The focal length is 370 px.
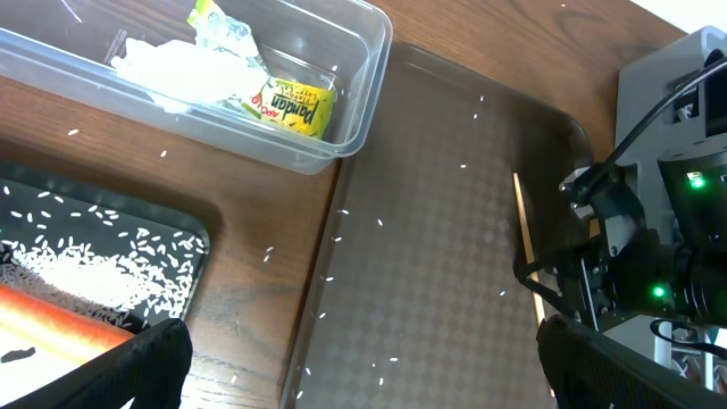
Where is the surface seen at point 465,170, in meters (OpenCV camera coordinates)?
(0.107, -0.037, 0.402)

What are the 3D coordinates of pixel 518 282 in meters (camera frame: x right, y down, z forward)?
(0.164, 0.083, 0.396)

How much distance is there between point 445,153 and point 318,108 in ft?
0.475

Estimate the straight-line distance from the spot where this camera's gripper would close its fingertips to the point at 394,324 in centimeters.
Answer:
26.2

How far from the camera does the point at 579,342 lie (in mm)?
79

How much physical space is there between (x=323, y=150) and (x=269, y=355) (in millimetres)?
177

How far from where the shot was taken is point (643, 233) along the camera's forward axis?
11.64 inches

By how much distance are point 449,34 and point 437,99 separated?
94mm

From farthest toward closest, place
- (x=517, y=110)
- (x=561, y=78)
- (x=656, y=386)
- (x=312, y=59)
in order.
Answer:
1. (x=561, y=78)
2. (x=517, y=110)
3. (x=312, y=59)
4. (x=656, y=386)

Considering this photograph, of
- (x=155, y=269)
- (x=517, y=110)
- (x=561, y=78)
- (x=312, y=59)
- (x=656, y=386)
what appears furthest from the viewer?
(x=561, y=78)

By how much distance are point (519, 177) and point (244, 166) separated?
0.985 ft

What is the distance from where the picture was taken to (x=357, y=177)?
36.1 cm

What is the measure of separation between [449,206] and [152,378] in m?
0.338

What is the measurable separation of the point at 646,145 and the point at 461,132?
238 millimetres

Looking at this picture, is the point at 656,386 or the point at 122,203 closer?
the point at 656,386

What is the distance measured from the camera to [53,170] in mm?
287

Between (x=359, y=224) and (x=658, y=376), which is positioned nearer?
(x=658, y=376)

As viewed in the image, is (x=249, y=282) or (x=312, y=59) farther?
(x=312, y=59)

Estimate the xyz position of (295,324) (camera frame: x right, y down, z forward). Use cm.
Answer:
(-6.1, 10.3, 31.8)

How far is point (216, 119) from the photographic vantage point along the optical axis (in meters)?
0.265

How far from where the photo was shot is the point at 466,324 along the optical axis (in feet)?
1.204

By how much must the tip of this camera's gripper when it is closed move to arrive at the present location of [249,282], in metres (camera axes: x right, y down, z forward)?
(-0.099, 0.032, 0.218)

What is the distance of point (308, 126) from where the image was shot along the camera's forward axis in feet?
1.141

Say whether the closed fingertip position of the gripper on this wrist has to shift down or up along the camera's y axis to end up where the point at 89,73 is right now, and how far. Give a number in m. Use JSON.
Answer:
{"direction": "up", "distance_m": 0.117}

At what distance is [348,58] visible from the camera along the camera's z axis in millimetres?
345

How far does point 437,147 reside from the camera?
1.305 ft

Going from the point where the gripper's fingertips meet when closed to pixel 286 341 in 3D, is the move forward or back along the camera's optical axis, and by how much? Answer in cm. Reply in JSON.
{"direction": "forward", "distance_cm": 21.8}
